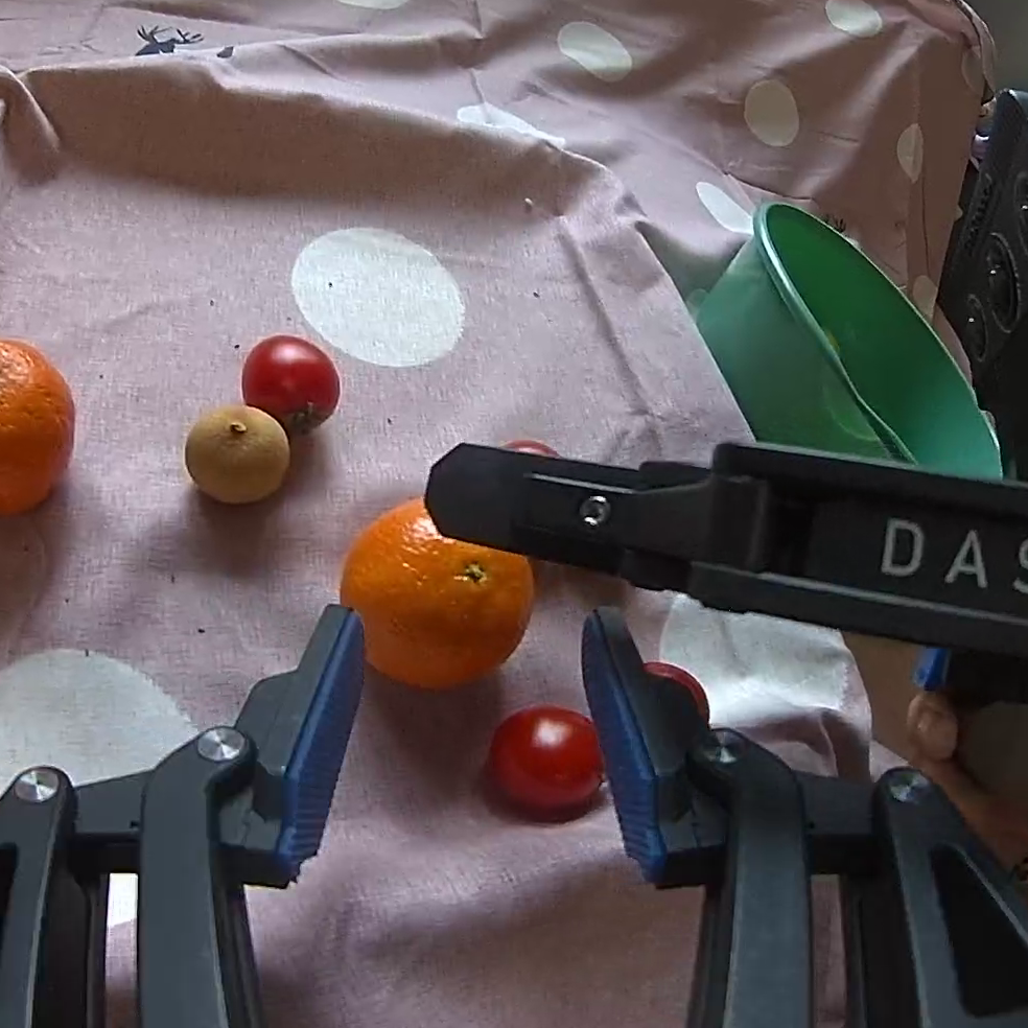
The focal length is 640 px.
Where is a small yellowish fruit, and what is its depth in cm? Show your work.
Location: (234, 446)
Opposite edges: (237, 405), (237, 504)
Size in pixels = 504 - 405 = 99 px
Actual size ≈ 2.5 cm
Distance = focal length × actual size / size in pixels = 640 × 2.5 / 99 = 16.2 cm
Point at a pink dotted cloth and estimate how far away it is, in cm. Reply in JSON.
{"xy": [142, 78], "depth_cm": 19.2}
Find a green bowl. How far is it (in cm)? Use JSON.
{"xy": [826, 356], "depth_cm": 19.8}
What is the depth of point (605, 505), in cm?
9.9
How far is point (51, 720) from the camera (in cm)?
11.2
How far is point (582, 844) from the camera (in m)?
0.124
